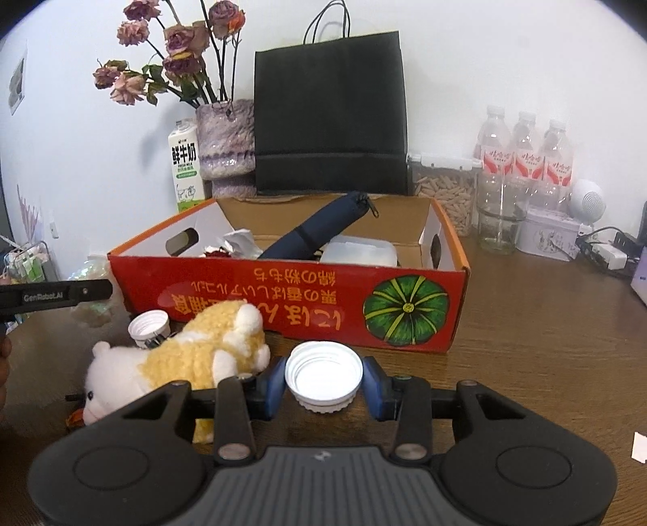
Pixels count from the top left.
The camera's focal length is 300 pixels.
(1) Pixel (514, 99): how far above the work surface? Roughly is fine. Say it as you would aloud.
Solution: twenty-five centimetres
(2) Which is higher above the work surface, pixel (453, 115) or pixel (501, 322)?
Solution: pixel (453, 115)
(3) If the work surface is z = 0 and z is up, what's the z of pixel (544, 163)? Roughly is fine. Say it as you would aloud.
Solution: fourteen centimetres
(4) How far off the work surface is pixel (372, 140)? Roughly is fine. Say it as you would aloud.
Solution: fifteen centimetres
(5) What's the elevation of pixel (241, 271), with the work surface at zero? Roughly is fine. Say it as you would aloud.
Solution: six centimetres
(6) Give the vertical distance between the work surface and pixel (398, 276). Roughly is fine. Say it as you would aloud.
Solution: seven centimetres
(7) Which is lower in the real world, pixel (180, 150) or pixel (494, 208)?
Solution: pixel (494, 208)
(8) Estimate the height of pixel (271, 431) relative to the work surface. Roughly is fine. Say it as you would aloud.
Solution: zero centimetres
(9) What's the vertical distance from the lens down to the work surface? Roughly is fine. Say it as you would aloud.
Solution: fifteen centimetres
